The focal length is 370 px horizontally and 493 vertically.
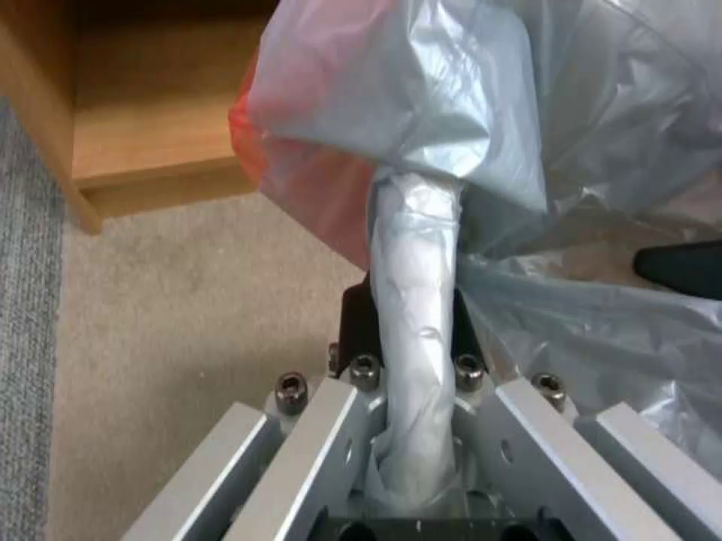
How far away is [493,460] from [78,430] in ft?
1.38

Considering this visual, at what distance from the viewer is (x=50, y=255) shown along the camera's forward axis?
1.389 feet

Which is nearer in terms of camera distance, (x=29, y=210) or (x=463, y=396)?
(x=463, y=396)

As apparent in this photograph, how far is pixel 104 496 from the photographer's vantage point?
34.1cm

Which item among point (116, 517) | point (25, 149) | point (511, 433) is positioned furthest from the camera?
point (25, 149)

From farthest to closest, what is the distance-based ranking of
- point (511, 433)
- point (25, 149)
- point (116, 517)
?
1. point (25, 149)
2. point (116, 517)
3. point (511, 433)

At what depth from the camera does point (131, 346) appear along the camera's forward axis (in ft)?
1.30

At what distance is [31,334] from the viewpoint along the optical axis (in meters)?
0.39

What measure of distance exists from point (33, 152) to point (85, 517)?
35.5 centimetres

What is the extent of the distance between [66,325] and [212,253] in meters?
0.16

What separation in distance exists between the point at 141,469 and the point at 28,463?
0.10m

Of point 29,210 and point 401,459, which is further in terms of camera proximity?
point 29,210

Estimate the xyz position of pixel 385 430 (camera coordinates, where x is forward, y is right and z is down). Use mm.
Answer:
(97, 6, 31)

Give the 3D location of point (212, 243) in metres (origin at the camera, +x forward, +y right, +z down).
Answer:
(0.458, -0.186, -0.026)

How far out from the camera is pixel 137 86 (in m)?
0.45

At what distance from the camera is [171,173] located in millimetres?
421

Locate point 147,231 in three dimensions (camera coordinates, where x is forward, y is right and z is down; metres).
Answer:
(0.450, -0.263, -0.036)

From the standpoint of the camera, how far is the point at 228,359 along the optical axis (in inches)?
16.06

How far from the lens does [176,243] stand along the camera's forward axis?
45.0 centimetres

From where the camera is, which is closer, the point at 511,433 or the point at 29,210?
the point at 511,433

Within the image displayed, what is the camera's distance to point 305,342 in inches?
16.95

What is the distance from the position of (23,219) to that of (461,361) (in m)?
0.54

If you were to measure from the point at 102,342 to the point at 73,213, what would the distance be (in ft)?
0.46
